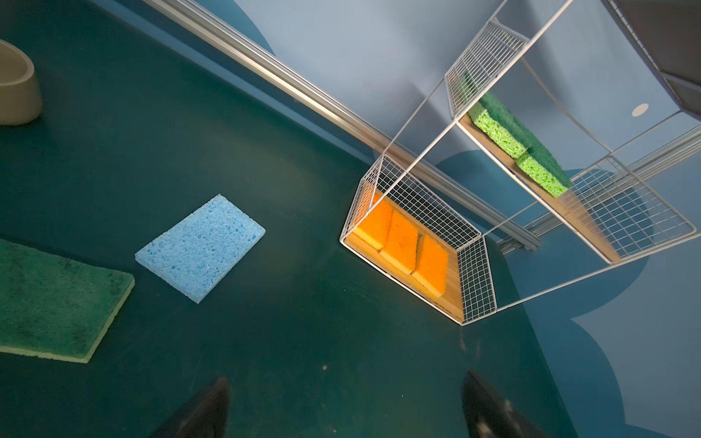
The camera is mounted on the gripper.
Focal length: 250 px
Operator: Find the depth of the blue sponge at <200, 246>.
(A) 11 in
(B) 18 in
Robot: (A) 11 in
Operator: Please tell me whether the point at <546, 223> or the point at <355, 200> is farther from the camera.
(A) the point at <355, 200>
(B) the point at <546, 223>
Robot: (B) the point at <546, 223>
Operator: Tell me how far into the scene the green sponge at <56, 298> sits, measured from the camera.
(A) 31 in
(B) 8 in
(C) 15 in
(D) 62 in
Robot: (B) 8 in
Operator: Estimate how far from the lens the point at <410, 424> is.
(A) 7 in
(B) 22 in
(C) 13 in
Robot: (C) 13 in
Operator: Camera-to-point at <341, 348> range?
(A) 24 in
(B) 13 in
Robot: (B) 13 in
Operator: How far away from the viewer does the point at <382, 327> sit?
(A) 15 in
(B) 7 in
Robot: (A) 15 in
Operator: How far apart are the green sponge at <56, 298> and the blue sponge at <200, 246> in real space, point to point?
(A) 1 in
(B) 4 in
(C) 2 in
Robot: (B) 4 in
